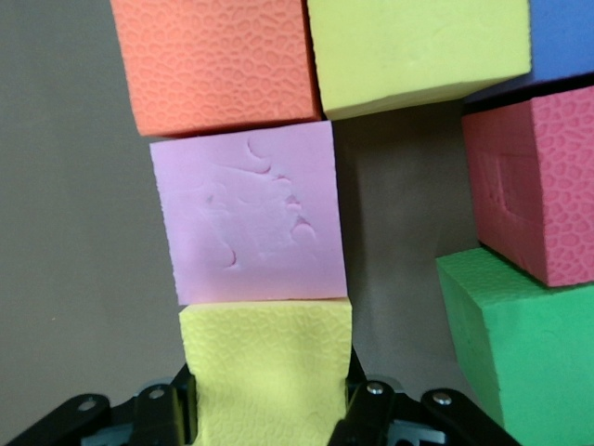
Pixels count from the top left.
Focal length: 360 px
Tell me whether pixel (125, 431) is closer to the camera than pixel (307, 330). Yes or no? Yes.
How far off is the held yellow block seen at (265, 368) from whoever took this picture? ~12.5 centimetres.
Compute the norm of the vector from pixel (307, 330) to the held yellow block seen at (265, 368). ~2.0 centimetres.
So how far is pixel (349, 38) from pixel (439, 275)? ~12.3 centimetres.
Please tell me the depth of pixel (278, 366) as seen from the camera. ~12.4 centimetres.
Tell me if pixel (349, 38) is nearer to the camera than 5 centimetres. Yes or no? No.
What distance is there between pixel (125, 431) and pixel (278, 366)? ~4.9 centimetres.
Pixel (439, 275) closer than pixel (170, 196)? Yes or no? No.
